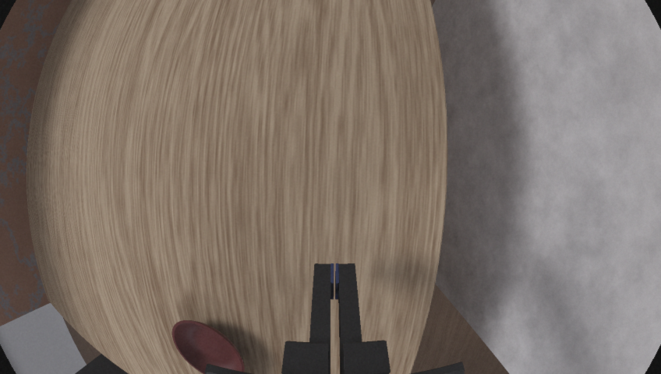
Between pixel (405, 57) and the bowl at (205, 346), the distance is 343 mm.
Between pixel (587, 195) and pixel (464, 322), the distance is 1318 mm.
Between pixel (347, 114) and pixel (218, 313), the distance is 214 mm.
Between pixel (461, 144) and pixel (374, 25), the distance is 606 mm.
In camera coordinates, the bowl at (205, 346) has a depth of 178 mm.
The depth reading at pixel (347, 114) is 164 mm.
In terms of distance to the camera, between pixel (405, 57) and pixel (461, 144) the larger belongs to pixel (461, 144).
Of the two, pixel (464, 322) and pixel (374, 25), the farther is pixel (464, 322).
